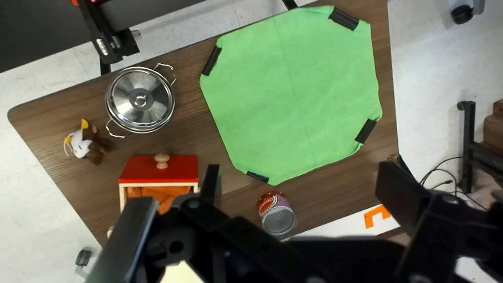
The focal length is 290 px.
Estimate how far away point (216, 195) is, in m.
0.129
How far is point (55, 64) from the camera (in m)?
1.096
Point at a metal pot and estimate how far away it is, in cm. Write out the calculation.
Location: (138, 97)
Edges: (105, 100), (174, 100)
Span in pixels = 174 − 105 = 69 px
Physical span ≈ 10.0 cm
Depth = focal length × physical span / span in pixels = 290 × 10.0 / 69 = 42.0 cm
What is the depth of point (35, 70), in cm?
109.1
